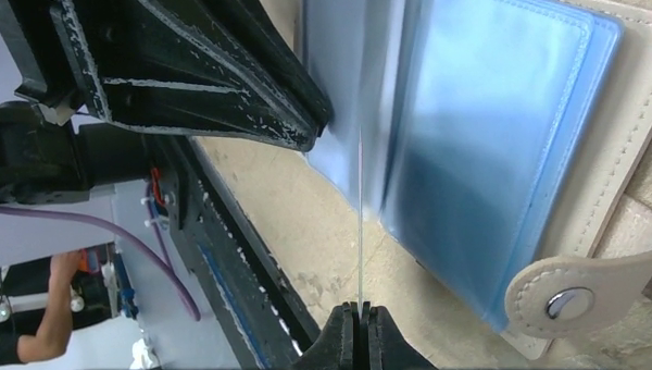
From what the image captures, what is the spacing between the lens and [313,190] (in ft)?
0.83

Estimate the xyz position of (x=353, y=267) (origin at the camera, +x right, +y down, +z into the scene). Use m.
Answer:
(0.014, 0.041, 0.233)

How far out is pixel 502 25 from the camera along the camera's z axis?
0.409 feet

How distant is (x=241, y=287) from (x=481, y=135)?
0.927ft

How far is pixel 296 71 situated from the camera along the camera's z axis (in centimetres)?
18.8

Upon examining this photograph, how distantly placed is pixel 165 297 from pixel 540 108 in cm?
61.2

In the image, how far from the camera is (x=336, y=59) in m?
0.19

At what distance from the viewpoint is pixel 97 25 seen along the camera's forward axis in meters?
0.17

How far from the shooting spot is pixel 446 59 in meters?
0.14

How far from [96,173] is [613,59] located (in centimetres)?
46.2

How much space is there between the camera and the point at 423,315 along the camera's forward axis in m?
0.19

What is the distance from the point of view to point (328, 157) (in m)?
0.21

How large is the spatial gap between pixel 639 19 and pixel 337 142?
0.399ft

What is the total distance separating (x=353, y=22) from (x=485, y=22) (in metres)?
0.06

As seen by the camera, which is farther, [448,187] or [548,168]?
[448,187]

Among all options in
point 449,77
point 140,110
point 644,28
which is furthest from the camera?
point 140,110

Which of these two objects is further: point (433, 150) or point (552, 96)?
point (433, 150)

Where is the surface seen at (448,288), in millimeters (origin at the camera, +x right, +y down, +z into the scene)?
(44, 38, 166)

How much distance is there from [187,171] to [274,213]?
166 mm

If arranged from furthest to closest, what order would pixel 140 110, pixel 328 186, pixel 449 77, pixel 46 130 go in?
pixel 46 130, pixel 328 186, pixel 140 110, pixel 449 77

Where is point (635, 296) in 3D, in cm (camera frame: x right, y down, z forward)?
(6.7, 2.4, 9.5)

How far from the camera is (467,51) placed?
0.447 feet

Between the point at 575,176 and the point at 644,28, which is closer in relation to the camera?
the point at 644,28
